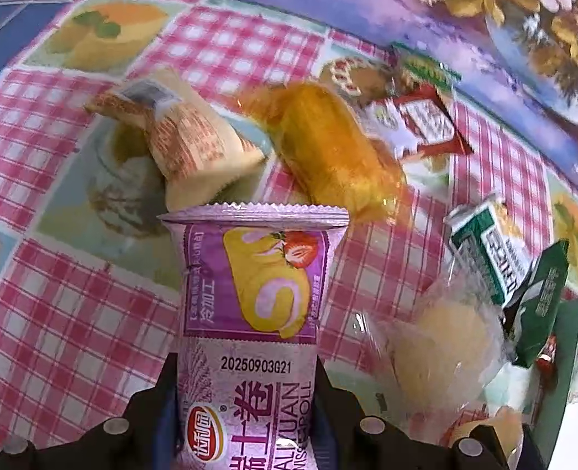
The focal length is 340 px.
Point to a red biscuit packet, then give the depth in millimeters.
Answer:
(418, 123), 210 millimeters

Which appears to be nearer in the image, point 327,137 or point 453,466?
point 453,466

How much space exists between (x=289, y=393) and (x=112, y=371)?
0.107m

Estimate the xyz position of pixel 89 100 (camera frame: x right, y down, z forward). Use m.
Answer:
(-0.136, -0.101, 0.197)

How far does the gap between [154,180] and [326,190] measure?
0.321ft

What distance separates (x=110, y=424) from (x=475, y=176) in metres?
0.279

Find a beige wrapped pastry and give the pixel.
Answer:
[192,145]

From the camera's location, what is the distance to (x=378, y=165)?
17.3cm

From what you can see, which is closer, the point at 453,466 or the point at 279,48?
the point at 453,466

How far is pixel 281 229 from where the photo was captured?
0.101 metres

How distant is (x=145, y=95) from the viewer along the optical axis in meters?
0.156

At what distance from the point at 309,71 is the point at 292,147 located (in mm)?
96

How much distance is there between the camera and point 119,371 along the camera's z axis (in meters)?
0.143

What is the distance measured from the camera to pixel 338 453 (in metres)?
0.068

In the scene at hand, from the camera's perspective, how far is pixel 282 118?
185mm

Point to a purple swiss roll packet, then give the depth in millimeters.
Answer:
[255,338], 90 millimeters

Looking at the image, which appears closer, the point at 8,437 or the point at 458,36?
the point at 8,437

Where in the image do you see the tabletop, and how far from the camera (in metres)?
(59, 316), 0.145 metres

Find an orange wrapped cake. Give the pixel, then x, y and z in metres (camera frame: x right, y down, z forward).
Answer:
[330,156], at (0.021, -0.040, 0.167)

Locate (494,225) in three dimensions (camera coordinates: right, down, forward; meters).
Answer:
(0.134, -0.010, 0.192)

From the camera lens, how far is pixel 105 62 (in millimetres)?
213

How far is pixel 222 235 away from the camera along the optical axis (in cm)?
9.8
